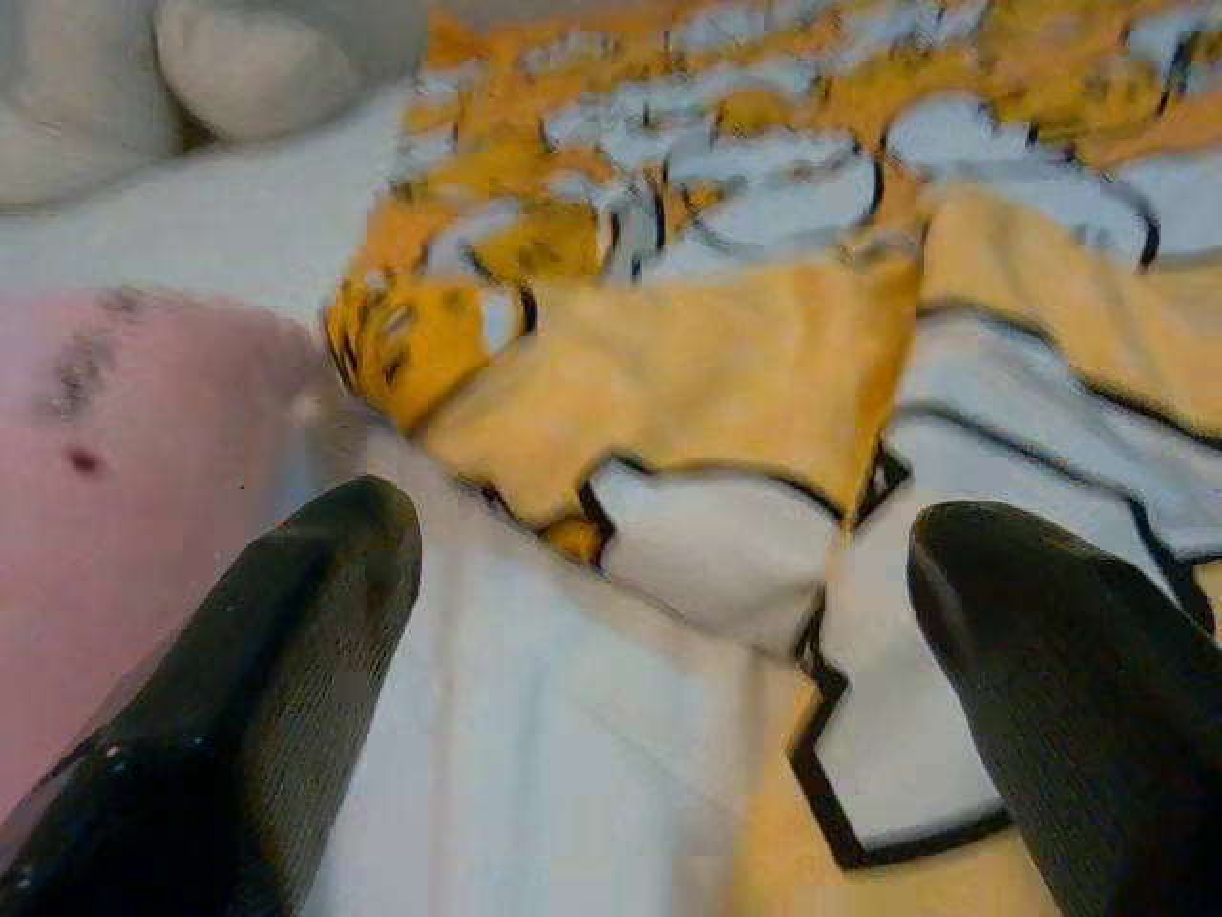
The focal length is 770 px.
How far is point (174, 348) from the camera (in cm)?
27.1
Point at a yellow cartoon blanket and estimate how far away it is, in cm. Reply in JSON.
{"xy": [787, 352], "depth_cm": 29.9}
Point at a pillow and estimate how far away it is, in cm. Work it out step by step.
Position in the image: (256, 75)
Opposite edges: (163, 70), (354, 70)
Size in pixels = 354 − 163 = 191 px
Physical size ≈ 21.4 cm
Depth = focal length × physical size / size in pixels = 770 × 21.4 / 191 = 86.3 cm
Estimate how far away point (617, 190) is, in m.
0.555
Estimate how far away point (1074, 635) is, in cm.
7.1
